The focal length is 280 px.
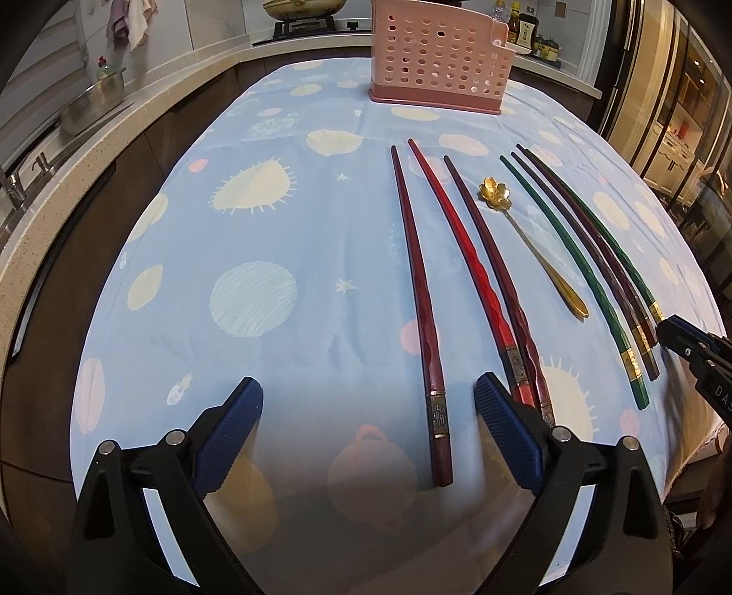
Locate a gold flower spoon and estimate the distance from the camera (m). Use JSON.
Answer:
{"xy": [530, 242], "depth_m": 0.163}

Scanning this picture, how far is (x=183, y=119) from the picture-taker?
0.402 m

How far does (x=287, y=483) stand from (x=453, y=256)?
14.1cm

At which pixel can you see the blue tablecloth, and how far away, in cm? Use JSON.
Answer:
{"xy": [274, 238], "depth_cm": 15.9}

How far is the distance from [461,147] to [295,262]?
192 millimetres

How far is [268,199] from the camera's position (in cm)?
18.0

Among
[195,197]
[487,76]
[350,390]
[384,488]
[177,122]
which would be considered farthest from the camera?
[177,122]

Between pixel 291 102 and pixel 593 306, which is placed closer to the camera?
pixel 593 306

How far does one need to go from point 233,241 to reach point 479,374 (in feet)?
0.513

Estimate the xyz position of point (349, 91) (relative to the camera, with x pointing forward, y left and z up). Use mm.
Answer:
(315, 24, 284)

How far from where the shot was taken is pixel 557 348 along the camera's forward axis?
0.401 feet

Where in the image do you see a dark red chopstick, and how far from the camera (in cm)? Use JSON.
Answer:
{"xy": [422, 311], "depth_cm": 13.4}

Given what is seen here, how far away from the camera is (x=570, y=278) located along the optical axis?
14.8 cm

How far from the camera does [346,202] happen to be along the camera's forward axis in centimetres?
17.7

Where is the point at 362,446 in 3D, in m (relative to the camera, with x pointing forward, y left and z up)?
(0.101, 0.002, -0.059)

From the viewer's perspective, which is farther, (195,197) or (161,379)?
(195,197)

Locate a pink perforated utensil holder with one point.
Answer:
(436,55)

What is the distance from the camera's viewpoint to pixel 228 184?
192 mm

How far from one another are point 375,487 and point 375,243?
123 mm

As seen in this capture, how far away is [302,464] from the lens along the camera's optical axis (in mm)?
96

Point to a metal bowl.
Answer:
(93, 103)

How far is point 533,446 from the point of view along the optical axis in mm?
62
